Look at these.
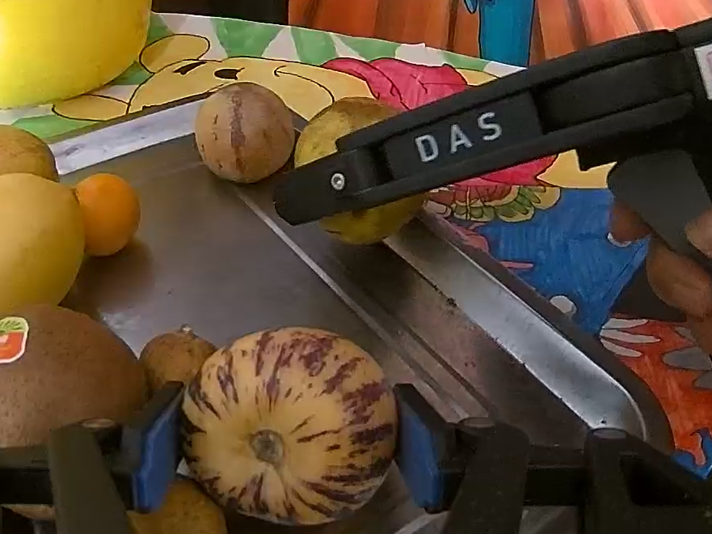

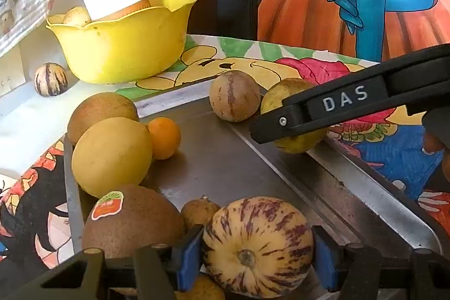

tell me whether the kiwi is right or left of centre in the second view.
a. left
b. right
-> a.
